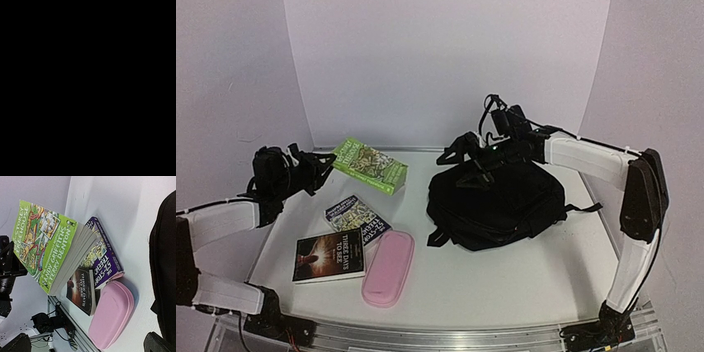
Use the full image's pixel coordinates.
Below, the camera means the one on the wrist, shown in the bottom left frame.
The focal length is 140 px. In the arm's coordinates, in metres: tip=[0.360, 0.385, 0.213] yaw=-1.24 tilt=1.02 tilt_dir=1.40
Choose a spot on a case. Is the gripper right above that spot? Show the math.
Case: at (111, 314)
Going straight down, the gripper lands at: (169, 304)
Error right in the picture ≈ -0.152 m
Error up in the picture ≈ -0.058 m
Picture right, in the arm's axes = (cos(yaw), sin(yaw)) = (cos(-1.24), sin(-1.24)) = (0.325, -0.946)
Picture up, in the arm's axes = (-sin(yaw), cos(yaw)) = (0.946, 0.325)
Move = error right * picture right + error up * picture up = -0.152 * (0.325, -0.946) + (-0.058) * (0.946, 0.325) = (-0.104, 0.125) m
Goal = tip + move = (0.360, 0.385) + (-0.104, 0.125) = (0.256, 0.510) m
Length of the move = sqrt((-0.104)^2 + 0.125^2) = 0.163 m
Lined up (within 0.02 m)? 0.163 >= 0.02, so no
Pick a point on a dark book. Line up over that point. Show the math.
Dark book: at (84, 290)
Going straight down, the gripper lands at: (169, 304)
Error right in the picture ≈ -0.298 m
Error up in the picture ≈ -0.020 m, after correcting for the viewing angle (in raw pixels, the point is above the landing spot)
Picture right, in the arm's axes = (cos(yaw), sin(yaw)) = (cos(-1.24), sin(-1.24)) = (0.325, -0.946)
Picture up, in the arm's axes = (-sin(yaw), cos(yaw)) = (0.946, 0.325)
Move = error right * picture right + error up * picture up = -0.298 * (0.325, -0.946) + (-0.020) * (0.946, 0.325) = (-0.116, 0.275) m
Goal = tip + move = (0.360, 0.385) + (-0.116, 0.275) = (0.244, 0.660) m
Length of the move = sqrt((-0.116)^2 + 0.275^2) = 0.298 m
Lined up to begin with (within 0.02 m)? 0.298 >= 0.02, so no
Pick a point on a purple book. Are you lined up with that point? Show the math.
Purple book: at (101, 265)
Going straight down, the gripper lands at: (169, 304)
Error right in the picture ≈ -0.215 m
Error up in the picture ≈ 0.059 m
Picture right, in the arm's axes = (cos(yaw), sin(yaw)) = (cos(-1.24), sin(-1.24)) = (0.325, -0.946)
Picture up, in the arm's axes = (-sin(yaw), cos(yaw)) = (0.946, 0.325)
Move = error right * picture right + error up * picture up = -0.215 * (0.325, -0.946) + 0.059 * (0.946, 0.325) = (-0.014, 0.223) m
Goal = tip + move = (0.360, 0.385) + (-0.014, 0.223) = (0.346, 0.608) m
Length of the move = sqrt((-0.014)^2 + 0.223^2) = 0.223 m
Lined up (within 0.02 m)? 0.223 >= 0.02, so no
